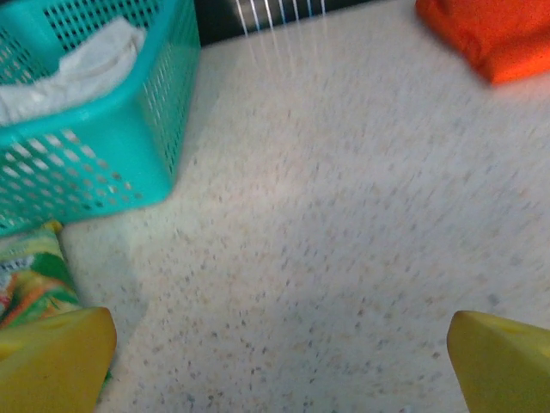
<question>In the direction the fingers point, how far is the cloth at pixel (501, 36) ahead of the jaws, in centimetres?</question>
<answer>Looks like 25.1 cm.</answer>
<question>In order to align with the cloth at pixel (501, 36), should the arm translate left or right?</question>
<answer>Right, no doubt.</answer>
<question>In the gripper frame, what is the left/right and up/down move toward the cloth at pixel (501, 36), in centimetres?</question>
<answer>The gripper should go 18.6 cm to the right and 7.3 cm up.</answer>
